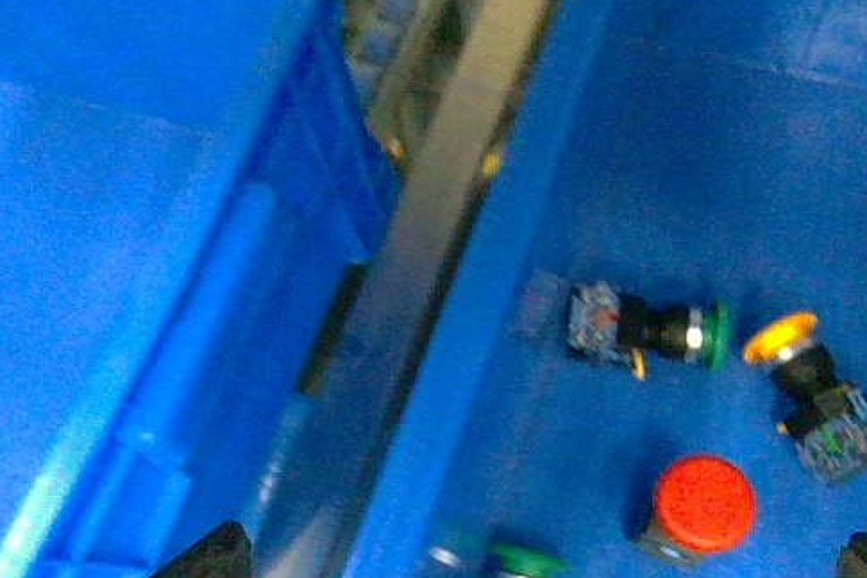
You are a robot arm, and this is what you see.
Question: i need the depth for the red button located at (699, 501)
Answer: 26.2 cm

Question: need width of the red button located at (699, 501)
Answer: 3.6 cm

